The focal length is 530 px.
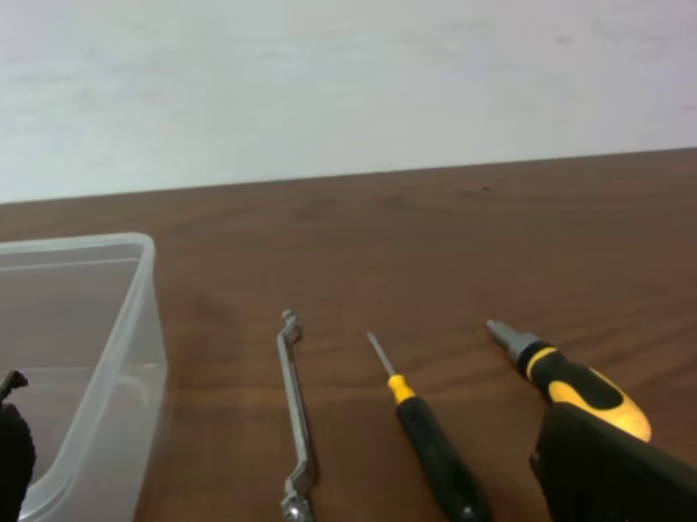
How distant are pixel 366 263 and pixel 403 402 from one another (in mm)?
168

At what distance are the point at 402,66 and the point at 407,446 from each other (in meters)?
0.406

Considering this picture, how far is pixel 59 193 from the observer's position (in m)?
0.594

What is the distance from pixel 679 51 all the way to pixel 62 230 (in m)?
0.674

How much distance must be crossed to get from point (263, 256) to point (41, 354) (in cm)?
20.0

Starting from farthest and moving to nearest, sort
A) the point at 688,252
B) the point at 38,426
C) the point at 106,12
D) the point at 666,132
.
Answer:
the point at 666,132
the point at 106,12
the point at 688,252
the point at 38,426

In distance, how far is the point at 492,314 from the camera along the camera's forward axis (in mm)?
397

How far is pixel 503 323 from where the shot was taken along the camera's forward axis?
37.2 cm

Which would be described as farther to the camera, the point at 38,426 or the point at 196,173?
the point at 196,173

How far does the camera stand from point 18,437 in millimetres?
85

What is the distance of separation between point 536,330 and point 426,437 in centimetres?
13.5

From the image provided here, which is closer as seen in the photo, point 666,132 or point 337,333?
point 337,333

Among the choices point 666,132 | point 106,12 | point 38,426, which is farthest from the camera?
point 666,132

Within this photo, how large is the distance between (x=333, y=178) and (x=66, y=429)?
15.76 inches

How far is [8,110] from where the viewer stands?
1.761 ft

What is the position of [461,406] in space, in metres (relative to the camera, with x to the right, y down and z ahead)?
(0.065, 0.085, 0.321)

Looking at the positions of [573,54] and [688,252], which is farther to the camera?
[573,54]

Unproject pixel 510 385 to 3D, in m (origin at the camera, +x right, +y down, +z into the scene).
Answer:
(0.096, 0.076, 0.337)

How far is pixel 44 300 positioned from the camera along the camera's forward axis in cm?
31.7

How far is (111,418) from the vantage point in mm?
217

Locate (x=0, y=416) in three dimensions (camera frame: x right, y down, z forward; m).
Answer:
(-0.056, 0.026, 0.080)

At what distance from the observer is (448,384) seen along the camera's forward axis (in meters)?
0.338

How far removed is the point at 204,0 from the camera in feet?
1.656
